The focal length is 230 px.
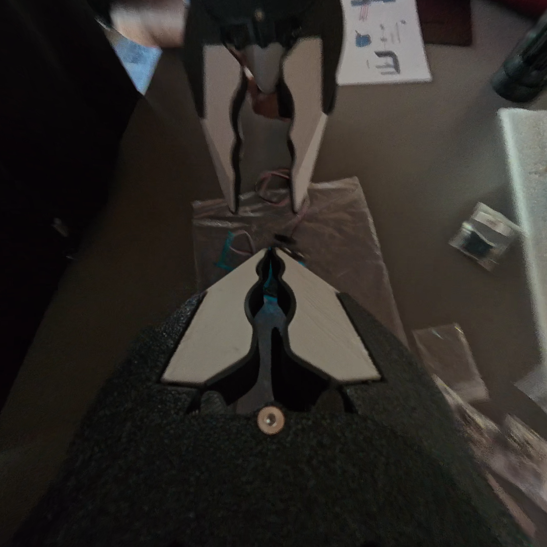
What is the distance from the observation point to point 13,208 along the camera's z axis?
173 mm

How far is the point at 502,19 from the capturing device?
0.301 metres

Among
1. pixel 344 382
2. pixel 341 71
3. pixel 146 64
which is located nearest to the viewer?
pixel 344 382

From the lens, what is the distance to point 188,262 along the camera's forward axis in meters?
0.223

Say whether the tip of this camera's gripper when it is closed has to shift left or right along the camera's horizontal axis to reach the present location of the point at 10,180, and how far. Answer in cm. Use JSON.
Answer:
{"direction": "left", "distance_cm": 19.1}

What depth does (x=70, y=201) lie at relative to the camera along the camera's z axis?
0.217 m

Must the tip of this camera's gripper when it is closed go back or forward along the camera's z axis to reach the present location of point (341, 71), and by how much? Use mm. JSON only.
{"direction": "forward", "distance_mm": 136}

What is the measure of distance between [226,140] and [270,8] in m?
0.074

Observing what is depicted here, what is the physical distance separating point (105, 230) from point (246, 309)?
0.229 meters

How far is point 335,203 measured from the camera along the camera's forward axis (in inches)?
9.24

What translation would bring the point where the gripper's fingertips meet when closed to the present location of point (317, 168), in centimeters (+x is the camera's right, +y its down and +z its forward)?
(4.8, -9.8, 9.7)

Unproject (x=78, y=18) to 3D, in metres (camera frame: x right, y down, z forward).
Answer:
(-0.176, -0.230, 0.207)

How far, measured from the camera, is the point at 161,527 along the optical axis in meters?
0.038

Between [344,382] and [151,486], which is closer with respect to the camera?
[151,486]

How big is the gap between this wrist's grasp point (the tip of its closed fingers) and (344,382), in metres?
0.102

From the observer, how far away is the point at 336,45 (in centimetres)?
13.7

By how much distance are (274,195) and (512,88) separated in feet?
0.965

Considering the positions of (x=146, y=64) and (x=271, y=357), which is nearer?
(x=271, y=357)

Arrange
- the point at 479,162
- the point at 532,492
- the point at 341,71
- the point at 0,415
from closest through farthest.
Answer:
the point at 532,492 → the point at 0,415 → the point at 479,162 → the point at 341,71

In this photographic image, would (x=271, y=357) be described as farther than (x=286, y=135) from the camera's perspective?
No

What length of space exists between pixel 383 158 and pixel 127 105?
306 millimetres

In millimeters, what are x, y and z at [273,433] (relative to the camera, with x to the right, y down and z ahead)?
(0, 36, 51)

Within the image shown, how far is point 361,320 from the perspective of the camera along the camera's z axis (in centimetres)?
8.2

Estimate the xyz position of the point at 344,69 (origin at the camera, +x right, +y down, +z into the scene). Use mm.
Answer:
(89, -256, 288)

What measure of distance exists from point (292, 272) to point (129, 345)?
177 millimetres

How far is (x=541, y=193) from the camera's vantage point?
0.224m

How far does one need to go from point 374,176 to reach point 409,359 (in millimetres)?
226
